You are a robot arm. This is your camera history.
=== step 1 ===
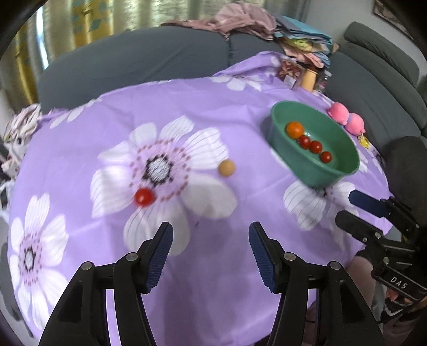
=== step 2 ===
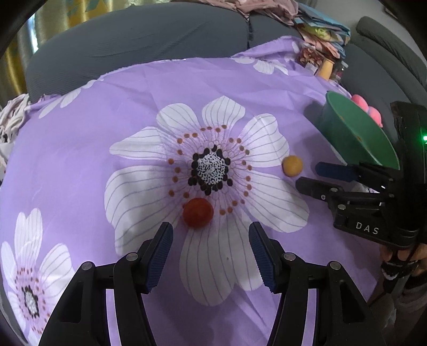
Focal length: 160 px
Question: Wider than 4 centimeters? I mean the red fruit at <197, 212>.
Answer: No

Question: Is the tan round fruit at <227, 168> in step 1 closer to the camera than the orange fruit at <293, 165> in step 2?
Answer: No

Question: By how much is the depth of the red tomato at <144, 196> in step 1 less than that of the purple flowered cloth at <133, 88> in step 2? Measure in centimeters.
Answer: 4.1

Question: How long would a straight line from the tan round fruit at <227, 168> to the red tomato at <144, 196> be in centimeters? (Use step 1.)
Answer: 12.8

